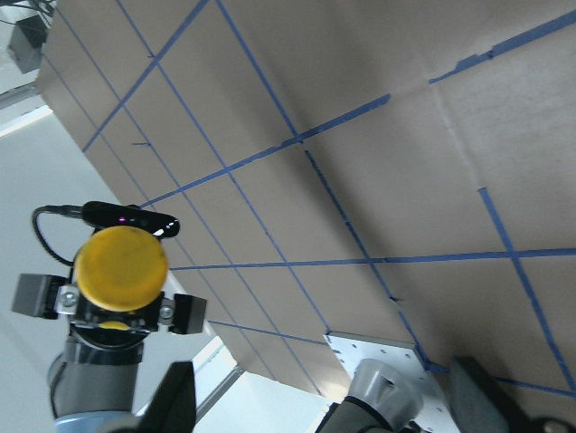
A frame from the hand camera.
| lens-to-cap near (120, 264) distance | 10.3 inches |
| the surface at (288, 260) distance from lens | 35.3 inches |
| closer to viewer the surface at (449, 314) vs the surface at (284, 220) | the surface at (449, 314) |
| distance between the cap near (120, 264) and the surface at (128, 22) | 26.7 inches |
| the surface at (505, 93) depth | 16.6 inches |
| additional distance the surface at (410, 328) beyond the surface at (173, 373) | 24.3 inches |
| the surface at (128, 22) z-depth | 30.8 inches |
